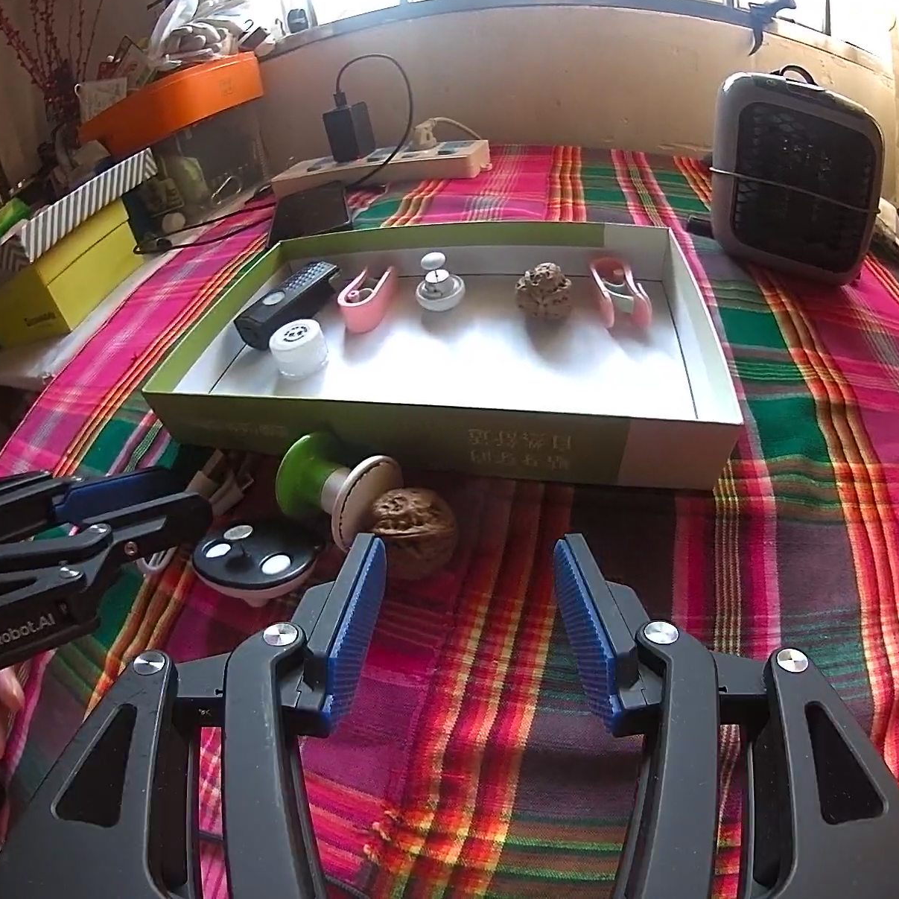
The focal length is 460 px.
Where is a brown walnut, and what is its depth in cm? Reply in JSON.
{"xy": [413, 522], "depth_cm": 13.2}
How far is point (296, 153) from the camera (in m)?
0.57
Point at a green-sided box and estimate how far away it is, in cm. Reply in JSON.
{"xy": [678, 443], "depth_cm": 13.3}
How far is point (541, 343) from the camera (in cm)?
21.3
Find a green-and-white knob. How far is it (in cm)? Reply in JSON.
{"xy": [334, 486], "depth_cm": 14.1}
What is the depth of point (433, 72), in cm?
46.4
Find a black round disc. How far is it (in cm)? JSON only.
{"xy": [255, 565], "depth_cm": 12.9}
